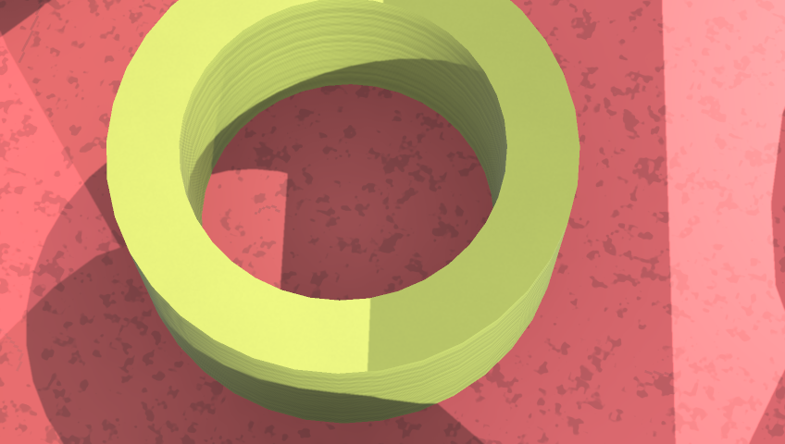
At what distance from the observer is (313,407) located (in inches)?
14.86

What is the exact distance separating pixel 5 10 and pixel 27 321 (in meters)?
0.090

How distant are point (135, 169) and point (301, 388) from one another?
6.3 centimetres

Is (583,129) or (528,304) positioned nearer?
(528,304)

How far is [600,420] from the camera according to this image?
1.282 ft

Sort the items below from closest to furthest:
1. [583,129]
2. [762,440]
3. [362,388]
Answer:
[362,388], [762,440], [583,129]

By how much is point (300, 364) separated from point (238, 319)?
1.7cm

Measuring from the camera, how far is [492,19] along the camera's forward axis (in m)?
0.376

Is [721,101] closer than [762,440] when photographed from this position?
No

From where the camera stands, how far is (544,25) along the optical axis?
16.89 inches

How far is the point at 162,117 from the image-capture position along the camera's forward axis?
36.7cm

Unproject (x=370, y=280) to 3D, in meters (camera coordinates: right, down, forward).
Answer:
(-0.006, 0.015, 0.403)

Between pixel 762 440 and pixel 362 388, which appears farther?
pixel 762 440

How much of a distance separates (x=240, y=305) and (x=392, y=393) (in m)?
0.043

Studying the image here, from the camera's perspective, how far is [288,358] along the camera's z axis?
346mm

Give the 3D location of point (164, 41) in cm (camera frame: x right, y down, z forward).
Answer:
(-5.4, -4.3, 37.3)

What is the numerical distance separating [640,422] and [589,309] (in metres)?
0.031

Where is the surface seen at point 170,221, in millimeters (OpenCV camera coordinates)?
(-50, 0, 358)

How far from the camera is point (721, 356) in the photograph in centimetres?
39.7

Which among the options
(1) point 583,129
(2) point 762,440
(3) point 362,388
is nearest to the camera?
(3) point 362,388

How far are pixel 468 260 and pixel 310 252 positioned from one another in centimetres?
6.4

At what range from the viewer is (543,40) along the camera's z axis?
374 mm

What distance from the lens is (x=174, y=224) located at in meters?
0.357
